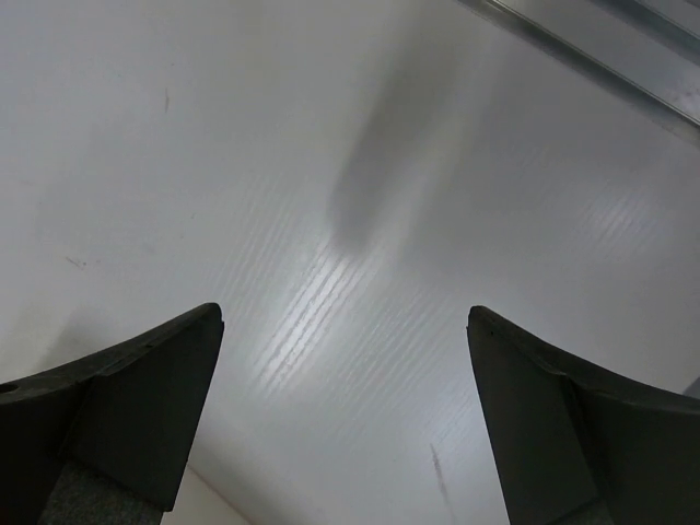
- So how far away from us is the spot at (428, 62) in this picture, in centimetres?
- 20.4 centimetres.
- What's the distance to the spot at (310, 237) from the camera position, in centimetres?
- 23.6 centimetres.
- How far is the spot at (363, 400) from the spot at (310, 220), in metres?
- 0.113 metres.
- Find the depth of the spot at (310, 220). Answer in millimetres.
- 234 millimetres.
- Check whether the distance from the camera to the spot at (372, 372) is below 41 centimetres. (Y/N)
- Y.
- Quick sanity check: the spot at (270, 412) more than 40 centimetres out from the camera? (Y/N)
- N.
